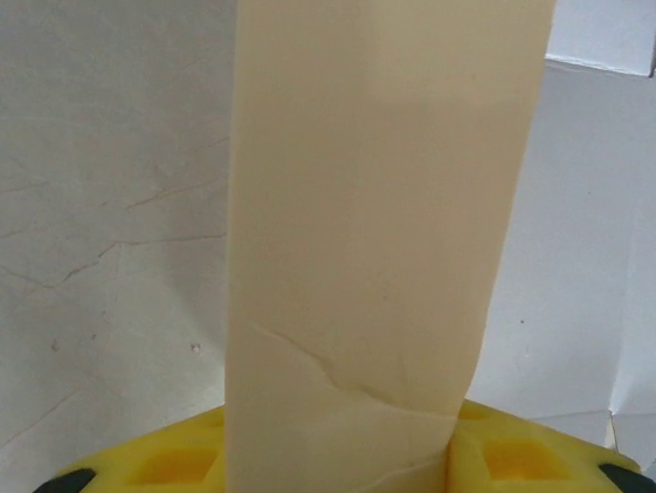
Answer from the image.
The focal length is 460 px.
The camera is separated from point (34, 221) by 197 millimetres.
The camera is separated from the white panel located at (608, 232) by 252 millimetres.
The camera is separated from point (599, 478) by 59 millimetres.
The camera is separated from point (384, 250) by 60 millimetres.
